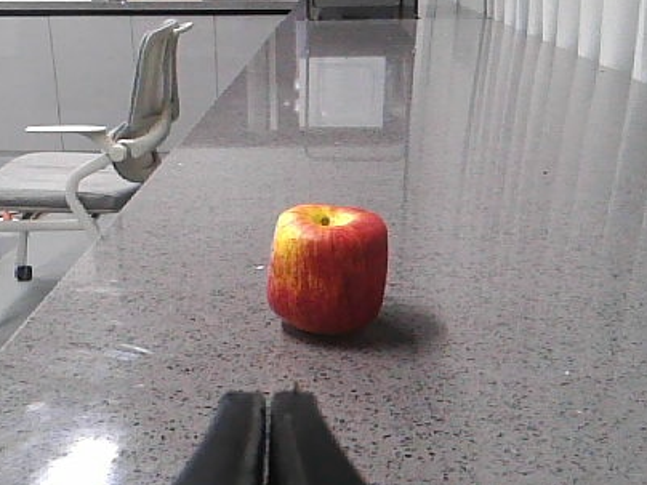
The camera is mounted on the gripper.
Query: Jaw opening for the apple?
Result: 66 mm.
